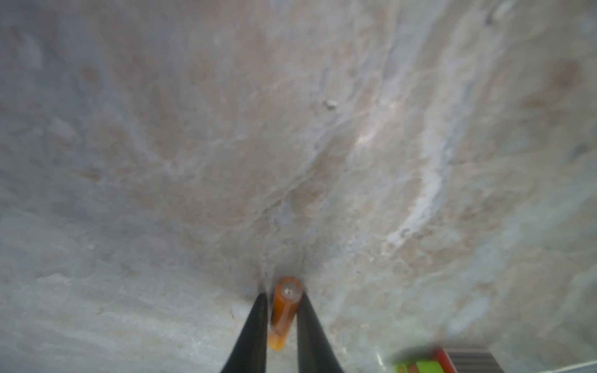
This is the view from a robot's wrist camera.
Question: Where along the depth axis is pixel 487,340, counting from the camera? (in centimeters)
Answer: 12

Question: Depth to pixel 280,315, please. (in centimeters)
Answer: 9

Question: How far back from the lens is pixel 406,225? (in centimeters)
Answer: 7

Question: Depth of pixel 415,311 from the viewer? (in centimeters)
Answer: 10

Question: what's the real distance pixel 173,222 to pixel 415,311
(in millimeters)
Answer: 115

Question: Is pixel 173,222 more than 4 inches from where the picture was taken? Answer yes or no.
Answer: No.

